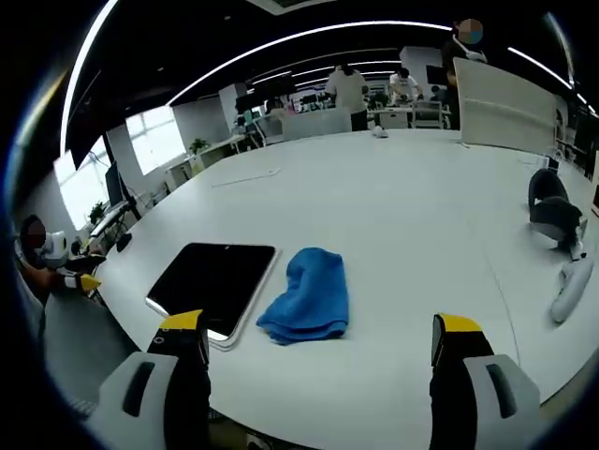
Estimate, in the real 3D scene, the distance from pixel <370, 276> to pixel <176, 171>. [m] 5.437 meters.
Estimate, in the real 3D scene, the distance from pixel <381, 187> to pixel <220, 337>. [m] 0.370 meters.
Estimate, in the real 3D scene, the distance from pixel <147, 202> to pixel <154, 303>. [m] 5.144 meters.
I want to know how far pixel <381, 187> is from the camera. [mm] 371 millimeters.
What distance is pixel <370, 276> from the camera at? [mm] 214 millimeters.
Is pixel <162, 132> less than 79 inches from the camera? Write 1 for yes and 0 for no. 0
